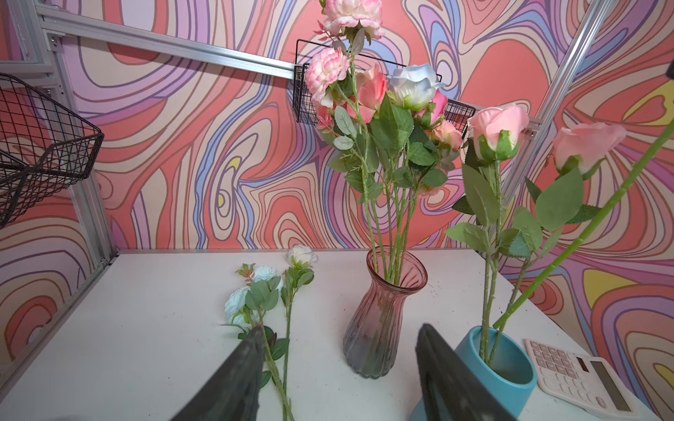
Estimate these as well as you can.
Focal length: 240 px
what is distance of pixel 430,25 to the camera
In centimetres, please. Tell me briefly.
The depth of pixel 430,25 is 57.8 centimetres.
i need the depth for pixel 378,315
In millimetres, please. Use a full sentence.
In this image, the depth of pixel 378,315 is roughly 388 millimetres.
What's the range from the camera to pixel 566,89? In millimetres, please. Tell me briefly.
From the lens, pixel 566,89 is about 694 millimetres away.
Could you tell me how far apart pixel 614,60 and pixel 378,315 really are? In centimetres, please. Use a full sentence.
Taking depth into account, pixel 614,60 and pixel 378,315 are 84.8 centimetres apart.
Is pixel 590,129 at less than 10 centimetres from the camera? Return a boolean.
False
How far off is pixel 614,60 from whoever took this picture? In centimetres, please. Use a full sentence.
Relative to the camera, pixel 614,60 sits at a depth of 59.9 centimetres.
